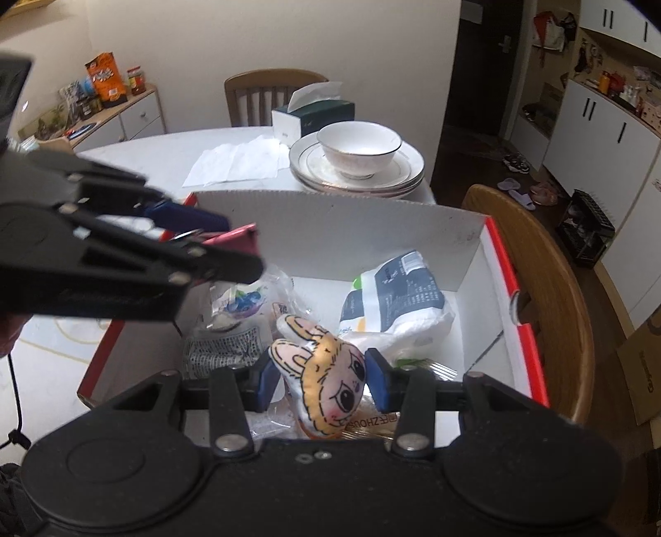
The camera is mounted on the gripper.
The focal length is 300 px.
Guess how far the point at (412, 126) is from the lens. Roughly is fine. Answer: ~1190 mm.
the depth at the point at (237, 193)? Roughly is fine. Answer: ~265 mm.
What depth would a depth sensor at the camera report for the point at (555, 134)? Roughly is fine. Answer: ~1654 mm.
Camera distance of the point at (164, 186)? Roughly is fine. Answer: ~478 mm.
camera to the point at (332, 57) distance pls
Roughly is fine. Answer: ~986 mm.
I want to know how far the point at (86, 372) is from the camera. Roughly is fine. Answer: ~143 mm.
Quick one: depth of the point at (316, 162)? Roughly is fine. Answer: ~440 mm.
